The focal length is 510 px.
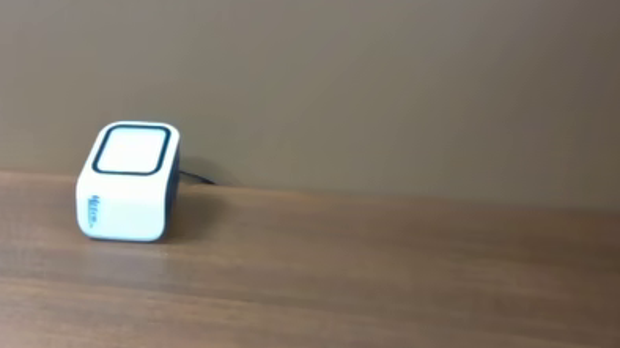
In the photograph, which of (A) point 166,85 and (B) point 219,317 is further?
(A) point 166,85

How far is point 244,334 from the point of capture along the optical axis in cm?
38.0

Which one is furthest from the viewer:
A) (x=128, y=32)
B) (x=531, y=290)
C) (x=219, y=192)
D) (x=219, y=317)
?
(x=219, y=192)

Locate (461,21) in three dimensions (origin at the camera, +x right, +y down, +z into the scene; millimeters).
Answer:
(156, -159, 568)

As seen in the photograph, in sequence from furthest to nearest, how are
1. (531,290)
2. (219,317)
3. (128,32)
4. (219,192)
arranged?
(219,192) > (128,32) > (531,290) > (219,317)

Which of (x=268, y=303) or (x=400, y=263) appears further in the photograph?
(x=400, y=263)

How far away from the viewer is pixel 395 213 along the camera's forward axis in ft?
1.99

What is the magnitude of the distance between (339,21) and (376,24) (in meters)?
0.04

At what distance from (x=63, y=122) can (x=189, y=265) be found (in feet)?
0.93

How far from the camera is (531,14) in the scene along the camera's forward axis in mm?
566

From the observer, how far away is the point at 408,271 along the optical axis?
1.603 feet

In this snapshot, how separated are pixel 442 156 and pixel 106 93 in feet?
1.33

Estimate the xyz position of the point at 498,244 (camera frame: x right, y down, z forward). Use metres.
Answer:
(0.192, 0.074, 0.552)

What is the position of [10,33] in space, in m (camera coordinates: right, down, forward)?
(-0.348, -0.164, 0.562)

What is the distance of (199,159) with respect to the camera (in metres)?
0.63

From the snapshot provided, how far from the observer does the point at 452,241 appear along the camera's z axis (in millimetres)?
551

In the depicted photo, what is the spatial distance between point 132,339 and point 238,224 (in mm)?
204

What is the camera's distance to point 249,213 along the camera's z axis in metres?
0.57

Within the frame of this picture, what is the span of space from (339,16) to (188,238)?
0.933ft

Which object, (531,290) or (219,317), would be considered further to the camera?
(531,290)

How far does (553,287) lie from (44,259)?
469 mm

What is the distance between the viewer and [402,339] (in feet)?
1.30

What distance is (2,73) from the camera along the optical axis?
580 mm
